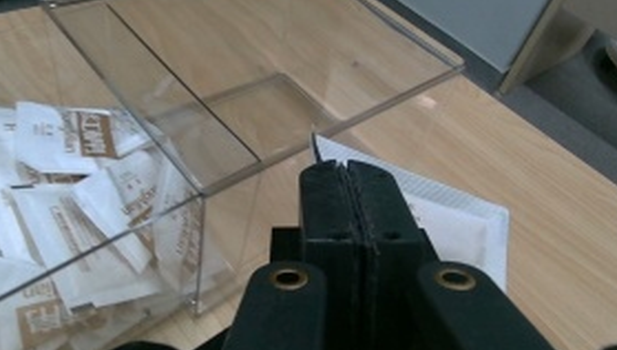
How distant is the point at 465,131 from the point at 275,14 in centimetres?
19.4

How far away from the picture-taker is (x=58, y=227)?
21.1 centimetres

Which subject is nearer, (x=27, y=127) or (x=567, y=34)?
(x=27, y=127)

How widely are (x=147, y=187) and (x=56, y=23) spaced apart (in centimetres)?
9.4

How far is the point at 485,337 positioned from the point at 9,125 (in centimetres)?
26.3

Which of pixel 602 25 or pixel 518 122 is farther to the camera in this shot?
pixel 602 25

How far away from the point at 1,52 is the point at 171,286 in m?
0.151

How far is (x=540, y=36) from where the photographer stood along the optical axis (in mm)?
1431

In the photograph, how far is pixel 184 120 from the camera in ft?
0.763

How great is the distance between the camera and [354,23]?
33.6 centimetres

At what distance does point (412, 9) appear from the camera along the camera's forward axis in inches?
66.61

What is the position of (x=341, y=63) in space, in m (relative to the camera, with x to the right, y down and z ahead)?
(0.026, -0.086, 0.372)

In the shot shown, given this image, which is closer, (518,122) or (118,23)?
(118,23)

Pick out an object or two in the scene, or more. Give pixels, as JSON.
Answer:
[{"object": "box wall", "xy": [197, 160]}]

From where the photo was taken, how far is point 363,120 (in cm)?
23.9

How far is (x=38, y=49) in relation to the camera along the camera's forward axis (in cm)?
25.9

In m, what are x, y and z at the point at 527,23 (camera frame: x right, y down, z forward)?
(0.648, -0.449, 1.425)

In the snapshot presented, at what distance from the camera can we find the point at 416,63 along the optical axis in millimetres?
310
